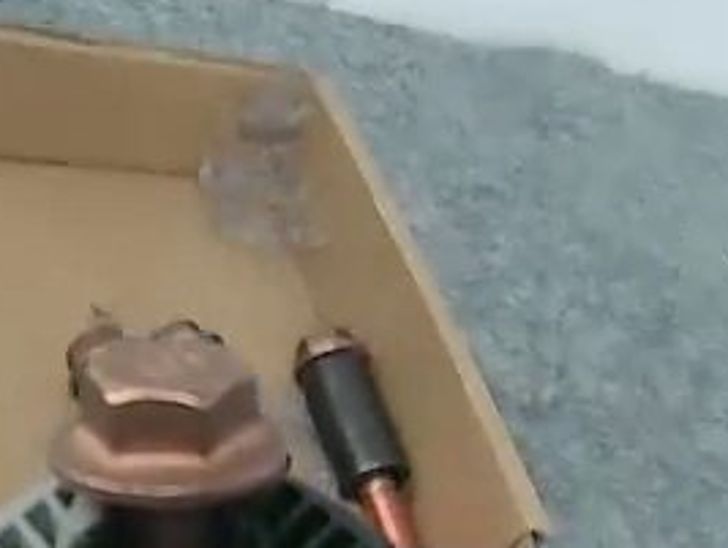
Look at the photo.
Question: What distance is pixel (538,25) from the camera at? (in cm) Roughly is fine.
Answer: Somewhere near 59 cm.

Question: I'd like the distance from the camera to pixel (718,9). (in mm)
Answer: Its depth is about 609 mm.

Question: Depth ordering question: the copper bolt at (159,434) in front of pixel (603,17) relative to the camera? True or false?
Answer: true

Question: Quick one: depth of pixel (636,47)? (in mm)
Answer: Roughly 616 mm.

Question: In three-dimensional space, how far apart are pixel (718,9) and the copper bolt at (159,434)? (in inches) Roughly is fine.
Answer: Somewhere around 21 in.

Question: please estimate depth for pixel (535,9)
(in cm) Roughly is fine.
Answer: The camera is 59 cm from pixel (535,9).

